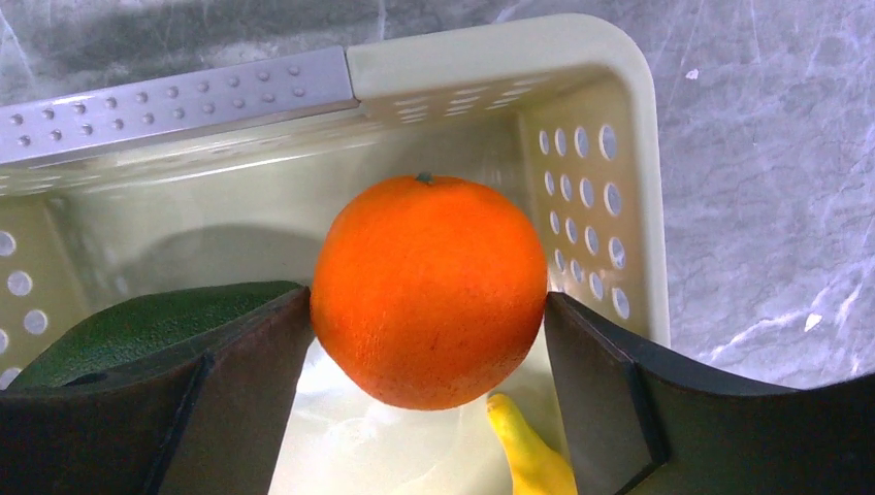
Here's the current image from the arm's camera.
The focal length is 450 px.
Question: If I stand where the camera is, which way do I move my hand to go from the orange ball to the avocado, right or left?
Answer: left

Question: If the orange ball rolls and bumps the avocado, does the avocado get pushed right or left as the camera sees it?
Answer: left

Question: If the camera pans right, will the basket at (181, 180) drift toward the middle of the frame?
Answer: no

Question: The basket at (181, 180) lands on which side, left or right, if the image is flipped top-to-bottom?
Answer: left

